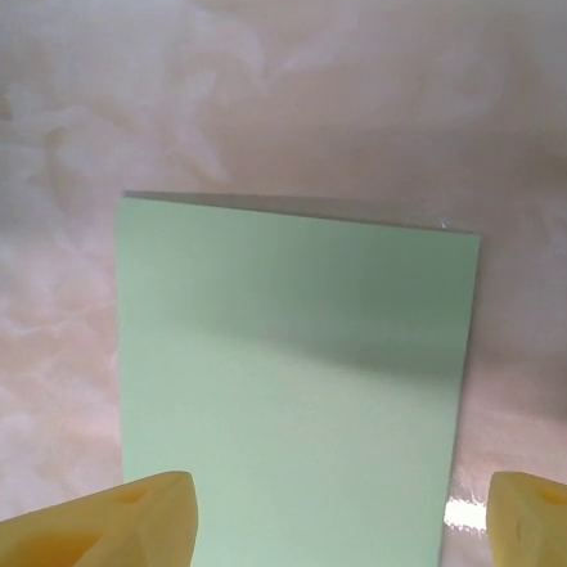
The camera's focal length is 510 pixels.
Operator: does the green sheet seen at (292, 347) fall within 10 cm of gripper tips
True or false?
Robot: True.
